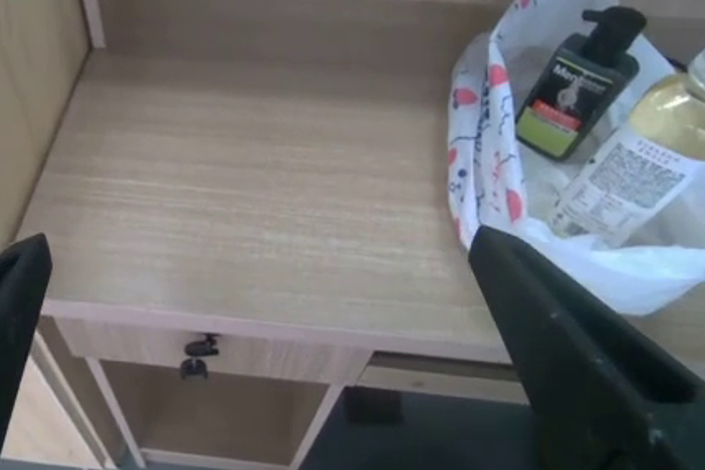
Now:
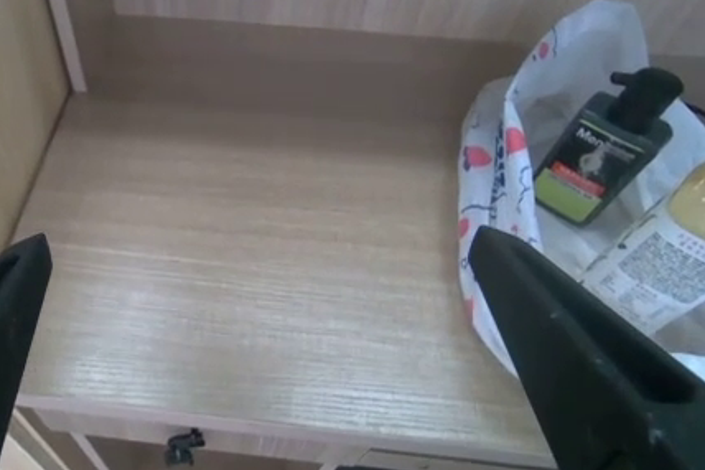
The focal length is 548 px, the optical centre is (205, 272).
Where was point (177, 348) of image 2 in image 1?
[193, 262]
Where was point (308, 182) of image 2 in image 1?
[311, 124]
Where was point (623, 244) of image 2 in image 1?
[593, 160]
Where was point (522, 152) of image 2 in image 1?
[504, 85]
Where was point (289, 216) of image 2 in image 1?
[293, 153]
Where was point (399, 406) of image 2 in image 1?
[394, 309]
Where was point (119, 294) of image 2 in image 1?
[140, 218]
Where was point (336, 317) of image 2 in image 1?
[337, 236]
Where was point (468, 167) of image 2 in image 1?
[457, 106]
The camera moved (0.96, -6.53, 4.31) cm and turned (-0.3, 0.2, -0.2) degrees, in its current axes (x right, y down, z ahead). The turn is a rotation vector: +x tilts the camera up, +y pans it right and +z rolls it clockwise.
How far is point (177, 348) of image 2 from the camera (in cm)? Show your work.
Match in image 1: (193, 262)
Lens distortion: small
Corrected for the turn = (193, 262) rotated by (0.3, -0.2, 0.2) degrees = (191, 259)
Disparity in y = 259 - 348 = -89 px
Pixels from centre = 259 - 272 = -13 px
Depth = (focal length * move down - pixels from centre * move ahead) / disparity = (548 * (-6.53) - (-13) * 4.31) / (-89) = (-3578.44 - (-56.03)) / (-89) = -3522.41 / (-89) = 39.6 cm
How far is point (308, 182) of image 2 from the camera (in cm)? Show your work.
Match in image 1: (311, 124)
Lens distortion: small
Corrected for the turn = (311, 124) rotated by (0.3, -0.2, 0.2) degrees = (310, 121)
Disparity in y = 121 - 182 = -61 px
Pixels from centre = 121 - 272 = -151 px
Depth = (focal length * move down - pixels from centre * move ahead) / disparity = (548 * (-6.53) - (-151) * 4.31) / (-61) = (-3578.44 - (-650.81)) / (-61) = -2927.63 / (-61) = 48.0 cm
